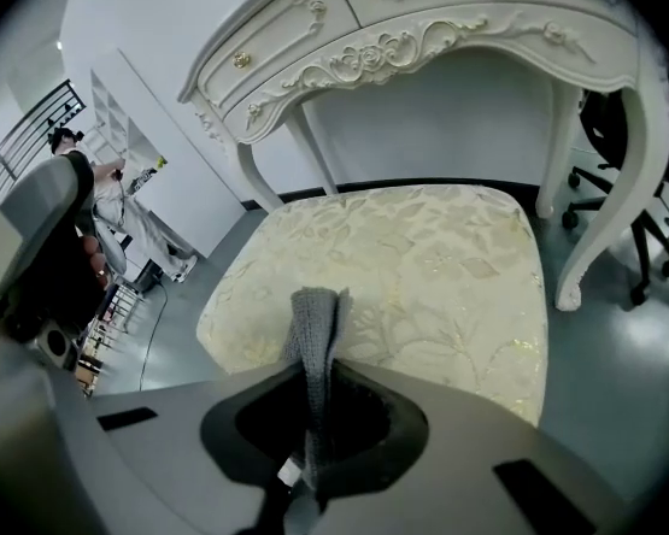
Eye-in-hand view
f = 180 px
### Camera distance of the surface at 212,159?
114.3 cm

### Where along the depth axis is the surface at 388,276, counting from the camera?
13.2 cm

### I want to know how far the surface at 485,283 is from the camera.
10.1 cm

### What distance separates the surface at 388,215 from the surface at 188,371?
129.0 cm

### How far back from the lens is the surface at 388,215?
16.8 cm

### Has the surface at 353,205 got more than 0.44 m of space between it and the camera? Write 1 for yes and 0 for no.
0

